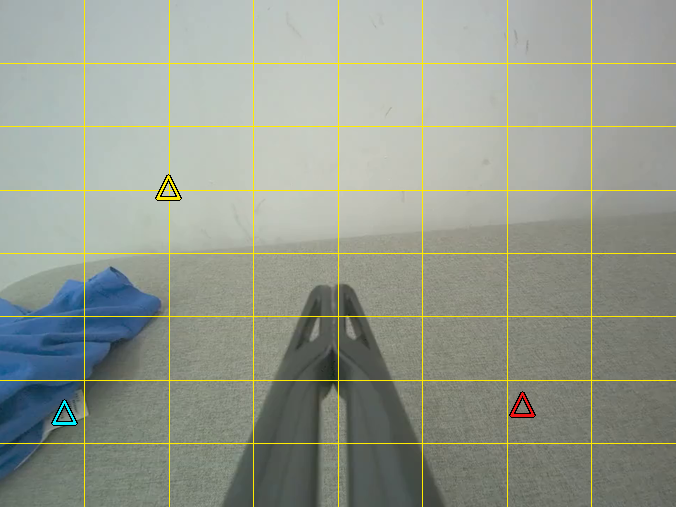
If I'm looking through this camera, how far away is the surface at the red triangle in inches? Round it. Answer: 9
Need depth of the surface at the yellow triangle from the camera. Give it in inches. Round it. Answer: 20
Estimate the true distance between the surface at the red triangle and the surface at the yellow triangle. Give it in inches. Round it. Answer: 20
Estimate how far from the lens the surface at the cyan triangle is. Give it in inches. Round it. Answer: 9
